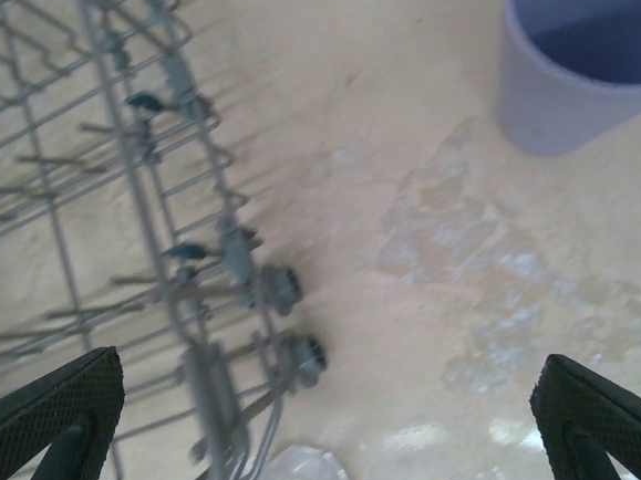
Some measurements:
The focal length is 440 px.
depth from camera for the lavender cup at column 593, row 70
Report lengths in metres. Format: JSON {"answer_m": 0.258}
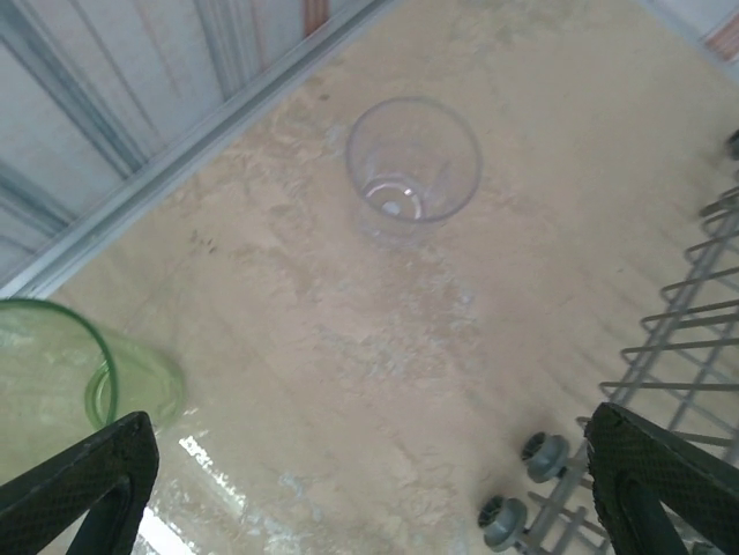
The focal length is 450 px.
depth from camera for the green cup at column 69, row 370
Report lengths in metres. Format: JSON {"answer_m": 0.307}
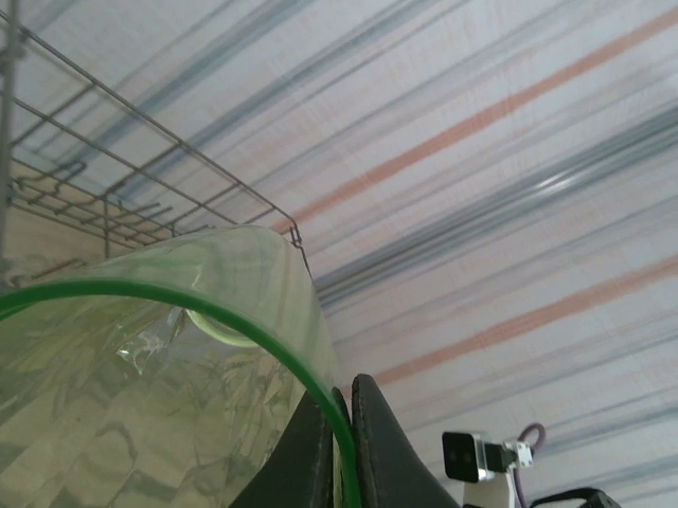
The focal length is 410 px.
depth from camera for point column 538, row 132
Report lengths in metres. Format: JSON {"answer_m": 0.767}
